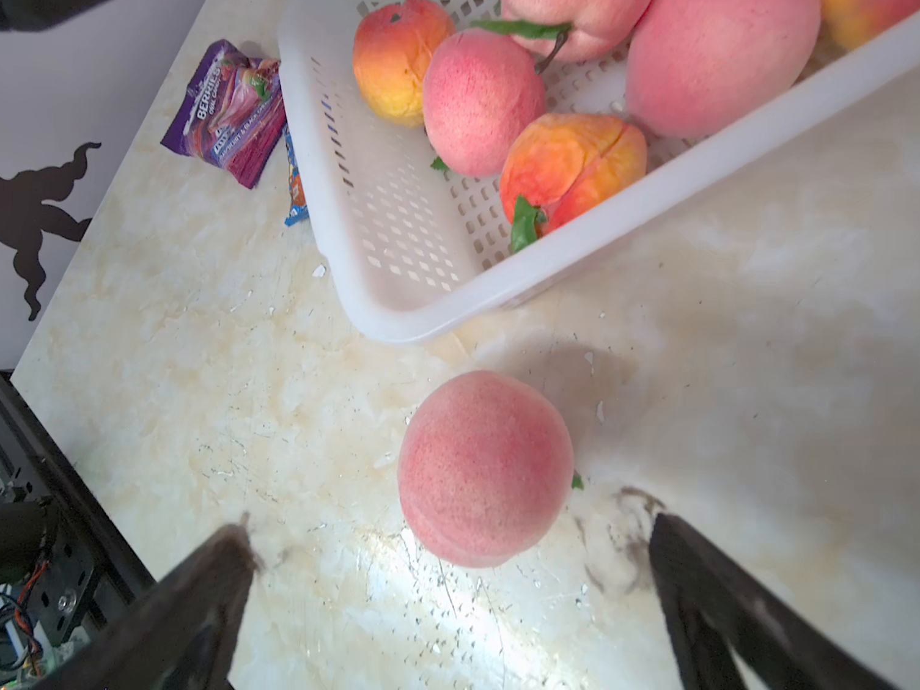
Which is nearer to bumping into the bottom border of the picture: the wrinkled orange peach at (x=403, y=31) or the large pink peach at (x=485, y=462)?
A) the wrinkled orange peach
B) the large pink peach
B)
Would the wrinkled orange peach at (x=403, y=31) need a longer hook than the large pink peach at (x=485, y=462) to pull it in to the camera?
A) no
B) yes
B)
